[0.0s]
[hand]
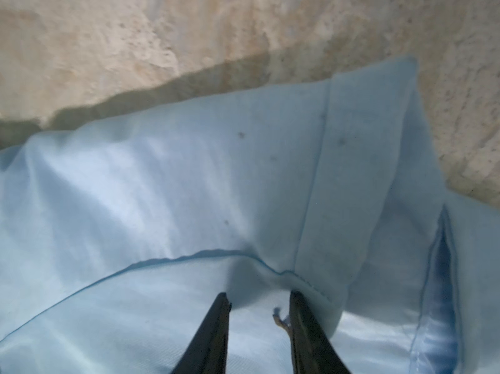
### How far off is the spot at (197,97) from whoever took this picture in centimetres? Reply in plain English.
Around 9.2 centimeters.

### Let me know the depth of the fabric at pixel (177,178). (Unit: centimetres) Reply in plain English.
The depth is 9.0 centimeters.

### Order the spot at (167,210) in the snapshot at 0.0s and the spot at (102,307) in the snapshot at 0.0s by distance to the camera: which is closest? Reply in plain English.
Closer: the spot at (167,210) in the snapshot at 0.0s

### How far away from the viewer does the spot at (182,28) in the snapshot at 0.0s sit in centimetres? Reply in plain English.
Close to 8.6 centimeters.

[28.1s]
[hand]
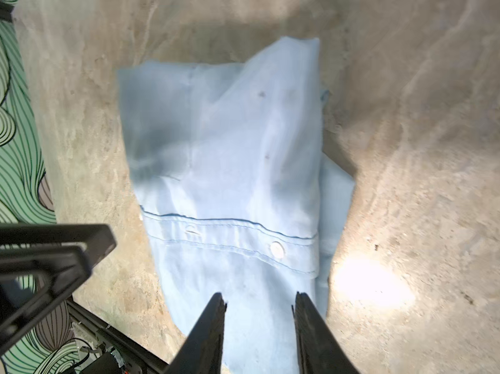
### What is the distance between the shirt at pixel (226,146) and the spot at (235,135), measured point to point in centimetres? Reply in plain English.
Around 1.0 centimeters.

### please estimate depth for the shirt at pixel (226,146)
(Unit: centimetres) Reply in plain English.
14.3 centimeters or so.

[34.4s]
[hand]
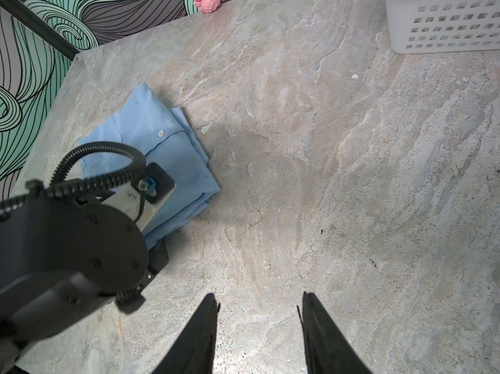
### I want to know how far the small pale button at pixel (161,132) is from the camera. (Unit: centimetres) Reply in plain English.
The small pale button at pixel (161,132) sits about 35.9 centimeters away.

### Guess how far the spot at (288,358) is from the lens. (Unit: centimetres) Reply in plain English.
Around 22.3 centimeters.

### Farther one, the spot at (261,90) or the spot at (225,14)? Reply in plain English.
The spot at (225,14), I'd say.

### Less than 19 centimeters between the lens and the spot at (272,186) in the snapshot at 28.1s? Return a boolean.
true

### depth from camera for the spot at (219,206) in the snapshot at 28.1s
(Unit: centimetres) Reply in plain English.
Looks like 16.4 centimeters.

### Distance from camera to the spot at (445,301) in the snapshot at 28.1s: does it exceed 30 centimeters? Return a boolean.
false

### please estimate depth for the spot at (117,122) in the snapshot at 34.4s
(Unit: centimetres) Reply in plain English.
Its depth is about 40.4 centimeters.

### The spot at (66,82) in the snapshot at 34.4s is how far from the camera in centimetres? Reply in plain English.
About 64.1 centimeters from the camera.

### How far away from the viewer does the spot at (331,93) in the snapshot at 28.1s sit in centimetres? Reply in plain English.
16.4 centimeters or so.

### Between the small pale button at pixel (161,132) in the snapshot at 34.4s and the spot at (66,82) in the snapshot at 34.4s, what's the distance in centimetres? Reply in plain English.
My estimate is 52.8 centimeters.

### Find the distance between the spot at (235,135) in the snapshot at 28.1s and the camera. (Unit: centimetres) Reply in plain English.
Maybe 13.8 centimeters.

